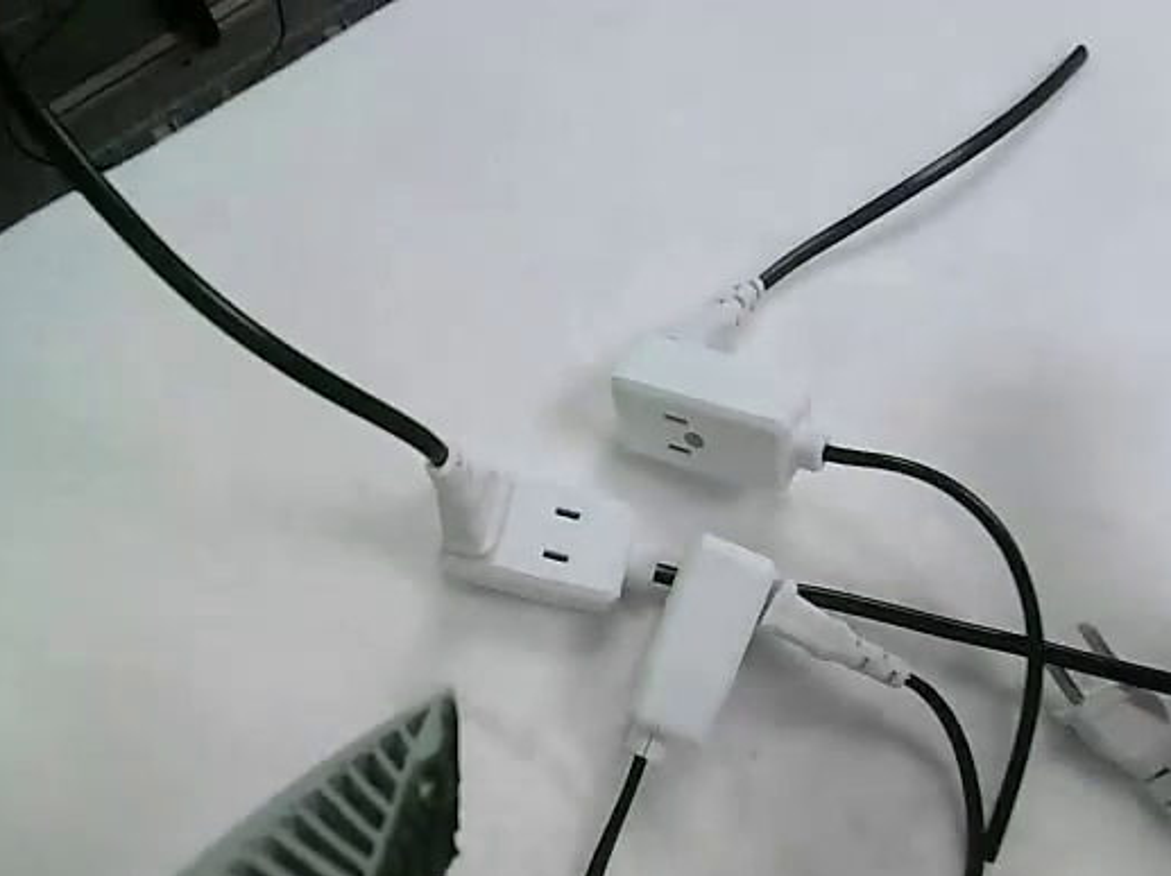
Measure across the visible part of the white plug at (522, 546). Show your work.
Real span ≈ 2.9 cm
Endpoints: (510, 592), (541, 480)
Span in the image = √((541 - 510)² + (592 - 480)²) = 116 px
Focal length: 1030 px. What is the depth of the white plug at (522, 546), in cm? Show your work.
Depth = focal length × real span / span in the image = 1030 × 2.9 / 116 = 25.8 cm
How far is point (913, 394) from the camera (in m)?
0.264
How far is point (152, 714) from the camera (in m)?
0.263
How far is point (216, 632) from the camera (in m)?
0.266
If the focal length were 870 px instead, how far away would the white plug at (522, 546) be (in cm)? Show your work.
Depth = focal length × real span / span in the image = 870 × 2.9 / 116 = 21.8 cm
